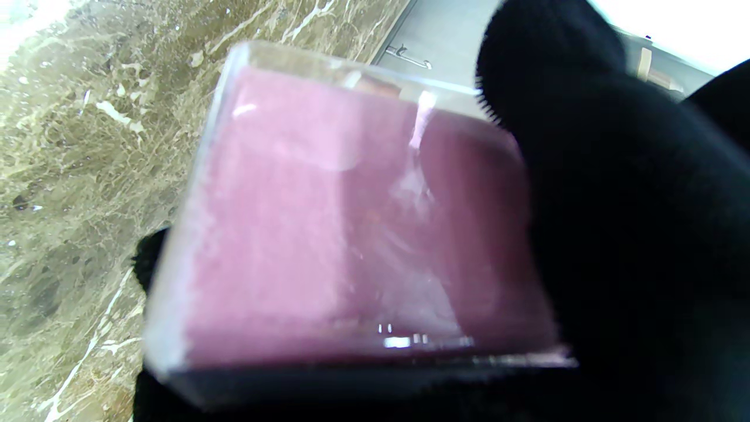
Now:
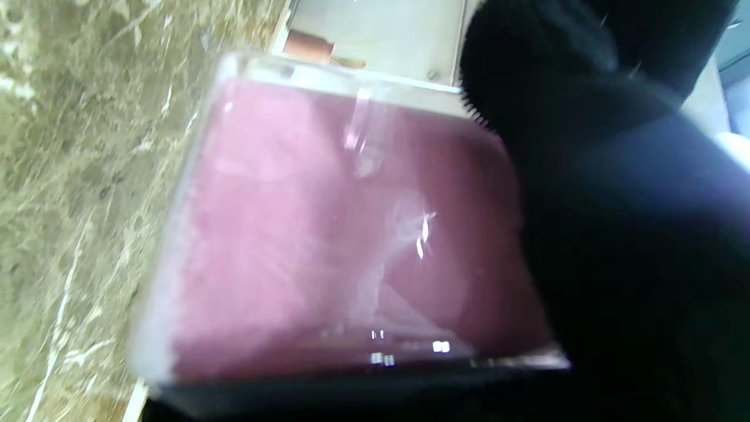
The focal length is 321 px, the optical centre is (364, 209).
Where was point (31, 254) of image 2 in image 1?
[104, 252]
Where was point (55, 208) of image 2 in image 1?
[132, 218]
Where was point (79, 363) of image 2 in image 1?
[112, 352]
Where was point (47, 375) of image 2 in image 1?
[85, 357]
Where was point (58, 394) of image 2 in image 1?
[88, 376]
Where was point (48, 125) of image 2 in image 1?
[146, 153]
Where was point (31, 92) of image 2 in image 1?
[140, 128]
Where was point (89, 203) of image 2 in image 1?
[159, 217]
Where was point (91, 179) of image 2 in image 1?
[166, 198]
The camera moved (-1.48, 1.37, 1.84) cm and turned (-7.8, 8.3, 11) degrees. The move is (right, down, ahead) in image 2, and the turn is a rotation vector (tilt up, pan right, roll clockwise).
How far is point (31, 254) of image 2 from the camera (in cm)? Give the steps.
In image 1: (104, 252)
Lens distortion: small
Without the rotation = (104, 252) rotated by (7.8, -8.3, -11) degrees = (34, 270)
Parallax in y = 270 - 254 = 16 px
Pixels from centre = 270 - 209 = 61 px
Depth = (focal length × move down - pixels from centre × move ahead) / parallax = (321 × 1.37 - 61 × 1.84) / 16 = (439.77 - 112.24) / 16 = 327.53 / 16 = 20.5 cm
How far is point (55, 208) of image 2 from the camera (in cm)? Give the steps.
In image 1: (132, 218)
Lens distortion: small
Without the rotation = (132, 218) rotated by (7.8, -8.3, -11) degrees = (57, 227)
Parallax in y = 227 - 208 = 19 px
Pixels from centre = 227 - 209 = 18 px
Depth = (focal length × move down - pixels from centre × move ahead) / parallax = (321 × 1.37 - 18 × 1.84) / 19 = (439.77 - 33.12) / 19 = 406.65 / 19 = 21.4 cm
